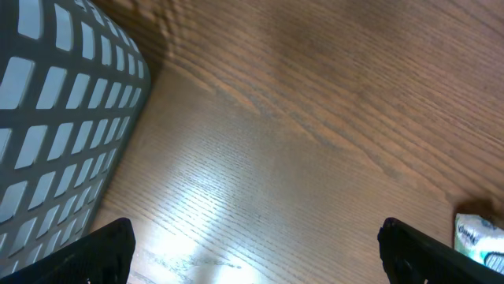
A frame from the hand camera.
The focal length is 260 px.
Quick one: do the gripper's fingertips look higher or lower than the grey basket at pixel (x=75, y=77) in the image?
lower
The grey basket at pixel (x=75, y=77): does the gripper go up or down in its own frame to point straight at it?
up
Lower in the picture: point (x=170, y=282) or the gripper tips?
point (x=170, y=282)
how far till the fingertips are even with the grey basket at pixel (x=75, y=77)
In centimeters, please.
8.4
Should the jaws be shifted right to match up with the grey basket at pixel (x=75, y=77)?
no
